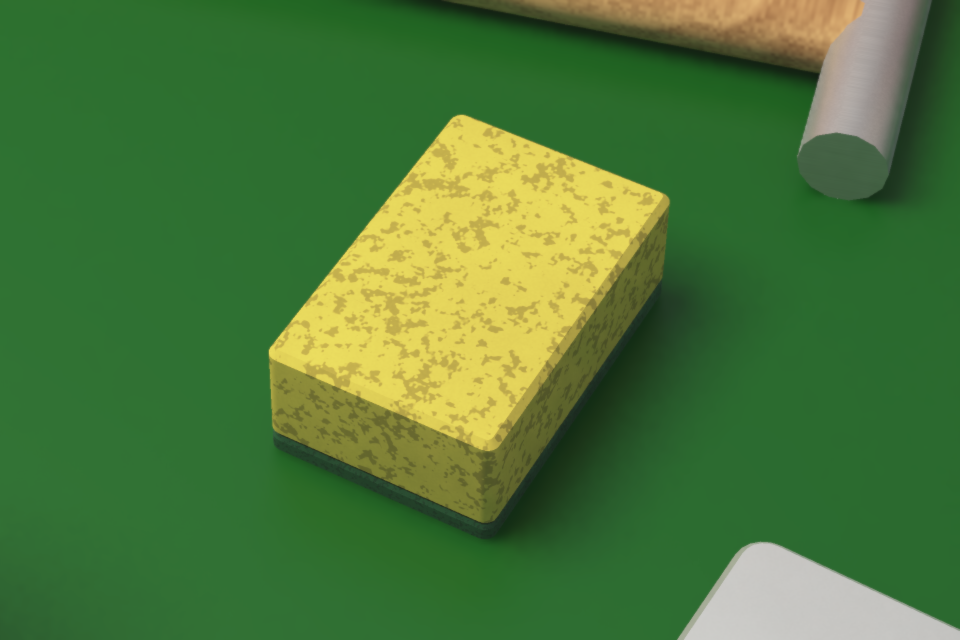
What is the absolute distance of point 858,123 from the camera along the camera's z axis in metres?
0.87

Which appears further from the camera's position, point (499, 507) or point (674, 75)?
point (674, 75)

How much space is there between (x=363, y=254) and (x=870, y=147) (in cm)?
15.7

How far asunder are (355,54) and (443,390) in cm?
17.5

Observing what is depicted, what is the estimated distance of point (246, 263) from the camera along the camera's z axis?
86.9 centimetres

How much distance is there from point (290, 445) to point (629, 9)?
0.19m

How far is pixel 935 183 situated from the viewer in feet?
2.94

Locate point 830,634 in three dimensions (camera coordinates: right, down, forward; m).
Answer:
(0.089, 0.080, 0.771)

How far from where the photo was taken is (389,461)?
80.0cm

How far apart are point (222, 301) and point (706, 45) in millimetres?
172

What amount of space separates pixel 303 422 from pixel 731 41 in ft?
0.65

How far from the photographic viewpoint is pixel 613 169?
0.90 meters

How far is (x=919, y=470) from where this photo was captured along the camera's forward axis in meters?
0.82

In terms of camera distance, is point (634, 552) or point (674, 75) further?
point (674, 75)

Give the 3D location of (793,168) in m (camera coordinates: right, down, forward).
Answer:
(0.093, -0.045, 0.899)

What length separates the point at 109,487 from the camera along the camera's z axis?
814 millimetres

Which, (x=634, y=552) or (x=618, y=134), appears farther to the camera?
(x=618, y=134)

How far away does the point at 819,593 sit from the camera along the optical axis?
30.70 inches

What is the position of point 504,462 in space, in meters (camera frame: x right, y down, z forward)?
(0.006, 0.037, 0.787)

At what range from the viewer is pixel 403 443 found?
31.15 inches

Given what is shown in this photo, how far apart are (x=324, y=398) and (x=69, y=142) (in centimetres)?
15.2
